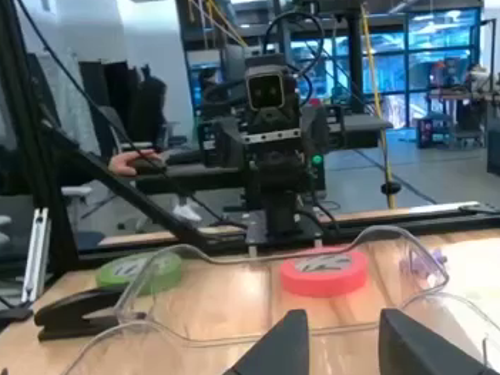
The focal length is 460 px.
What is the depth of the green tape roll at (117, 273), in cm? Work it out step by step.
Actual size: about 11.4 cm
Edge pixels: (97, 273), (180, 273)
Size in pixels = 180 - 97 = 83 px
Distance from the camera = focal length * actual size / size in pixels = 460 * 11.4 / 83 = 63.2 cm
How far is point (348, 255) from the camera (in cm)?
65.1
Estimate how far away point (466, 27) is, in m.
4.85
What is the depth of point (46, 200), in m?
0.71
